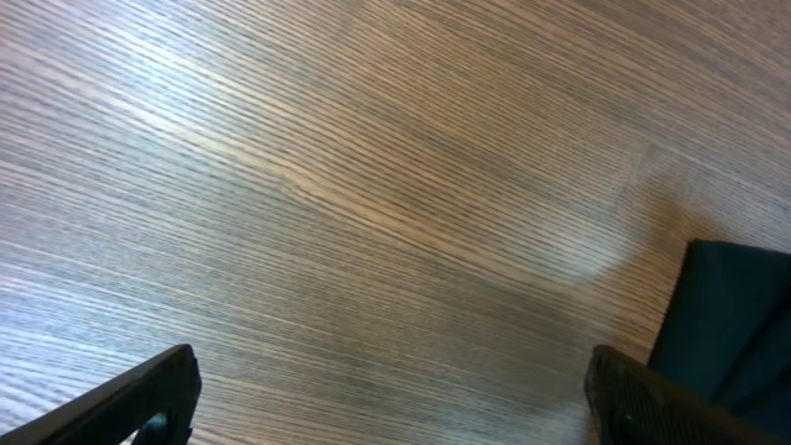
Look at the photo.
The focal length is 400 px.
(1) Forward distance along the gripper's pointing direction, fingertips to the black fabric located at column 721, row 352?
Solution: 104 mm
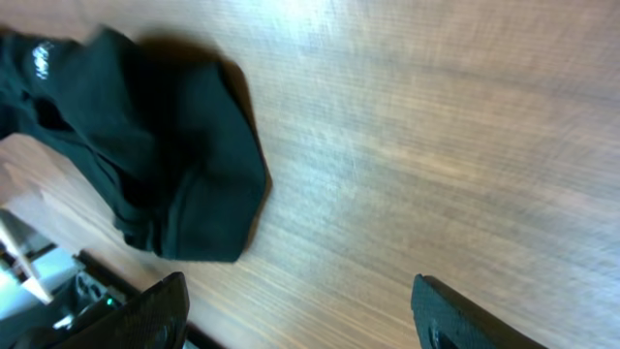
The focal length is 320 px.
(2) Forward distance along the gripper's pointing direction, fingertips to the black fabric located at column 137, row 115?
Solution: 126 mm
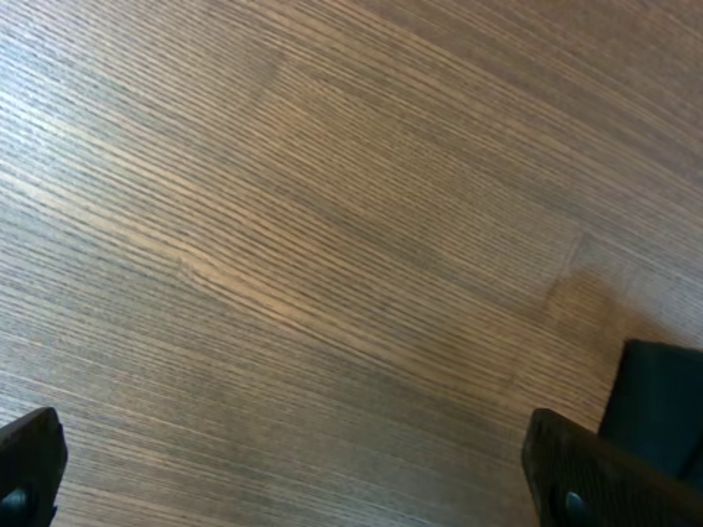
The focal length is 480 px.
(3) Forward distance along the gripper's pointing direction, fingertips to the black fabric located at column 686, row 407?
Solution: 119 mm
